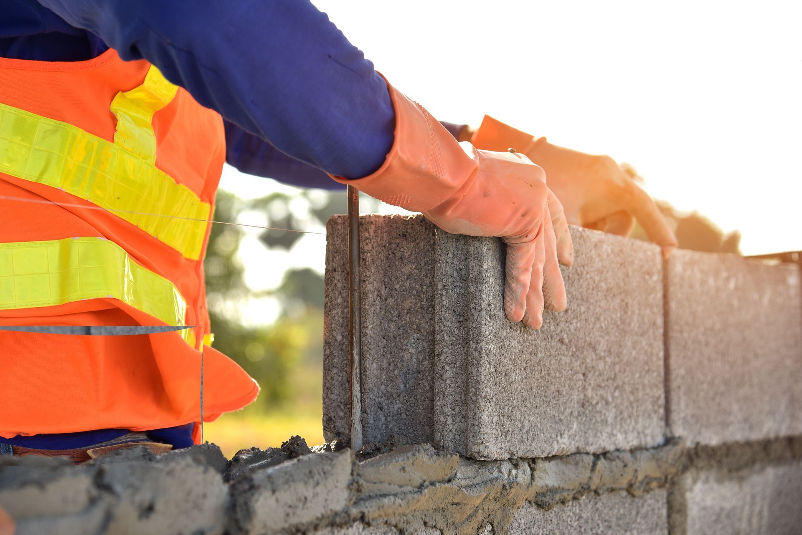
(1) Please compute the straight-line distance between the concrete block at 489,355 and the metal rebar rod at 354,318.
Solution: Approx. 11.6 cm
(2) Looking at this photo, what's the depth of the concrete block at 489,355?
Solution: Approx. 80.9 cm
(3) I'd like the distance from the camera to the metal rebar rod at 354,318.
Solution: Approx. 83.1 cm
(4) How far are pixel 486,258 and pixel 161,179 from each other?
Solution: Approx. 27.4 cm
